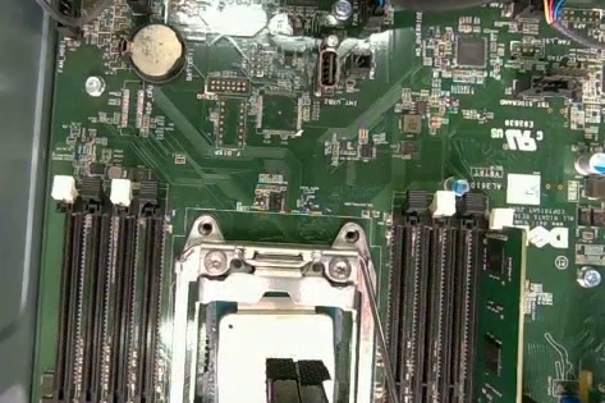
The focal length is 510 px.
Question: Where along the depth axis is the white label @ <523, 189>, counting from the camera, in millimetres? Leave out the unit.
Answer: 196

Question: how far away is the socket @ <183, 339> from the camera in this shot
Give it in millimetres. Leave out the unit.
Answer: 191

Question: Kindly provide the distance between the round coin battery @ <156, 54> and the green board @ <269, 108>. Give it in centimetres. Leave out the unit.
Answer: 4.7

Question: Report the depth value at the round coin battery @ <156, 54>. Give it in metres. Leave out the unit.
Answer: 0.191

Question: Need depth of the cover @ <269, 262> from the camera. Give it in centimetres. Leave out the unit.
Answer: 18.8

